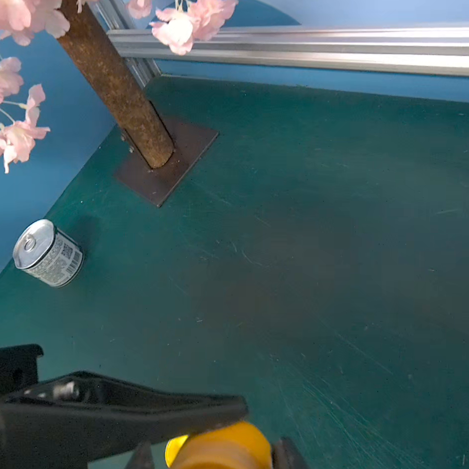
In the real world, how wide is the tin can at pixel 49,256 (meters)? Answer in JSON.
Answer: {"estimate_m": 0.099}
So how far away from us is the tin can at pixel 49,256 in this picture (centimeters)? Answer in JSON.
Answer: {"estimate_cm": 47.4}
